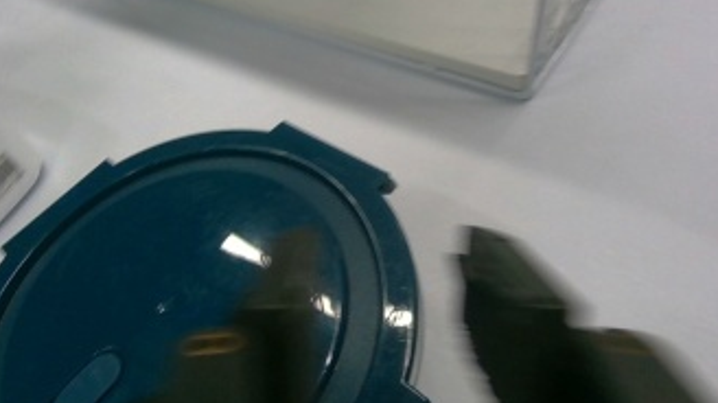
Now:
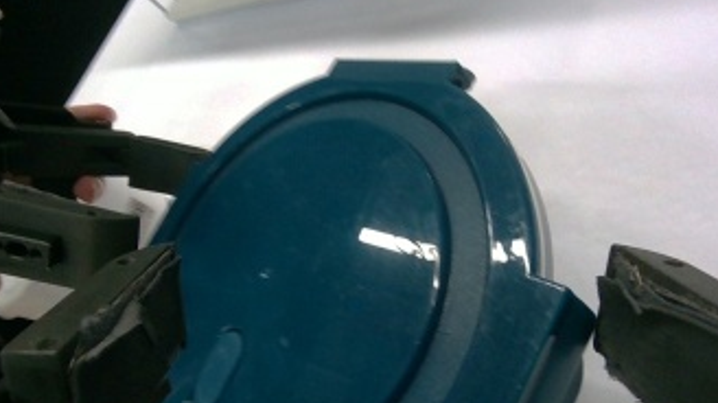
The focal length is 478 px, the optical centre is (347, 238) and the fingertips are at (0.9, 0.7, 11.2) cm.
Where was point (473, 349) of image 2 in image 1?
out of view
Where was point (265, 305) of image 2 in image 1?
[153, 336]
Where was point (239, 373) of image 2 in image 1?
[106, 398]
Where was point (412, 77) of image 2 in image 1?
[346, 168]
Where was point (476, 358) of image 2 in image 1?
out of view
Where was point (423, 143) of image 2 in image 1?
[341, 230]
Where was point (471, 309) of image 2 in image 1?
[349, 396]
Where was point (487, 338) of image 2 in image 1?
out of view
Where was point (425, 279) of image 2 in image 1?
[321, 349]
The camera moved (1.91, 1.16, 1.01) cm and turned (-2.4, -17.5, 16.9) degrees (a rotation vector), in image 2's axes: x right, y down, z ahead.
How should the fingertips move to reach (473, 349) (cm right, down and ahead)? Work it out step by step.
Same point in image 1: out of view, so can't triangulate
Depth: about 9.5 cm
Right of the camera = (x - centre x) * depth / focal length = (473 - 347) * 9.5 / 478 = 2.5 cm
Down from the camera = (y - centre y) * depth / focal length = (349 - 238) * 9.5 / 478 = 2.2 cm
From the fingertips = (right, down, depth) - fingertips = (2.5, 2.2, 9.5) - (0.9, 0.7, 11.2) = (1.6, 1.5, -1.7) cm
Would closing now pinch that exact spot? yes
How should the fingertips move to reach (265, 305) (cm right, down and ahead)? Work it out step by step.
Same point in image 1: (153, 336)
Lens distortion: small
Without the rotation = (153, 336) rotated by (2.4, 17.5, -16.9) degrees = (338, 338)
Parallax in x = 338 - 265 = 73 px
Pixels from centre = 338 - 347 = -9 px
Depth = (focal length * move right - pixels from centre * move ahead) / parallax = (478 * 1.91 - (-9) * 1.01) / 73 = (912.98 - (-9.09)) / 73 = 922.07 / 73 = 12.6 cm
Right of the camera = (x - centre x) * depth / focal length = (265 - 347) * 12.6 / 478 = -2.2 cm
Down from the camera = (y - centre y) * depth / focal length = (305 - 238) * 12.6 / 478 = 1.8 cm
From the fingertips = (right, down, depth) - fingertips = (-2.2, 1.8, 12.6) - (0.9, 0.7, 11.2) = (-3.1, 1.1, 1.4) cm
Would closing now pinch that exact spot? maybe
